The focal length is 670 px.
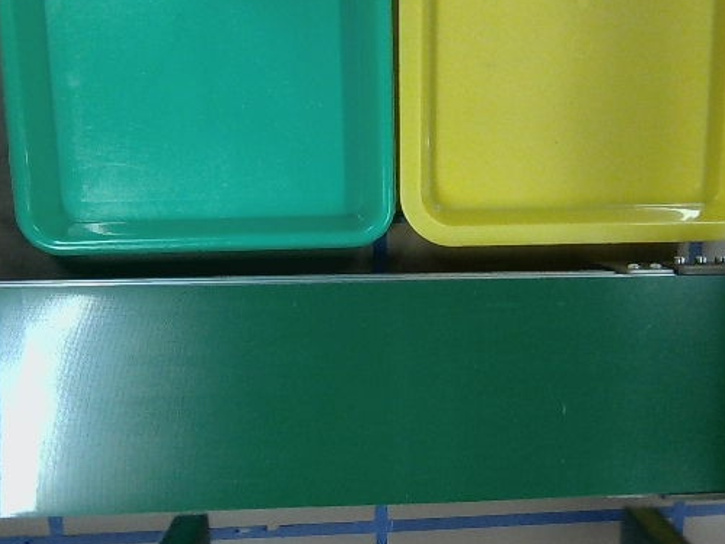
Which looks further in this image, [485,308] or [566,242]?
[566,242]

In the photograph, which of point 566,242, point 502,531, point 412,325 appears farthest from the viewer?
point 502,531

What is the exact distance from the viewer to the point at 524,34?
1.542 ft

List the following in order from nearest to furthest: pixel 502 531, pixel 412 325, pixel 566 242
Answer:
pixel 412 325, pixel 566 242, pixel 502 531

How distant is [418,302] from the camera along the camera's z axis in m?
0.421

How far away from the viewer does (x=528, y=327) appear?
428mm

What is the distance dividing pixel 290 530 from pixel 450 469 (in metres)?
0.152

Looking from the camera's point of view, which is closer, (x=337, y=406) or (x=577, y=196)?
(x=337, y=406)

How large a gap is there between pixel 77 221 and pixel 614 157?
1.253 ft

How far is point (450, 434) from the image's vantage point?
0.434 meters

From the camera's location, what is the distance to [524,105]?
477 mm

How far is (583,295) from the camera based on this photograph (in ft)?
1.399

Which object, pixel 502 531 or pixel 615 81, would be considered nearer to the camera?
pixel 615 81

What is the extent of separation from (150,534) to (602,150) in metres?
0.439

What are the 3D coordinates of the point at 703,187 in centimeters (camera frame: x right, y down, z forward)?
(24.9, -6.1, 49.4)

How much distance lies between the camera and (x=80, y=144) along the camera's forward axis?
463mm

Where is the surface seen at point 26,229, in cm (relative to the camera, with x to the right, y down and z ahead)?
(-22.1, -2.8, 44.3)

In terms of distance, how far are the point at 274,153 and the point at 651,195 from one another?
0.274 meters

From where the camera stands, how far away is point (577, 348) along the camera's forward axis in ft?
1.416

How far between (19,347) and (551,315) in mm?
331

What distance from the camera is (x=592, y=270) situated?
0.442m

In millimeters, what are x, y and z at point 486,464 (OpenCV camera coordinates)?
(81, 126, 438)

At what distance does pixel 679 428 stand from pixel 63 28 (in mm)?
488
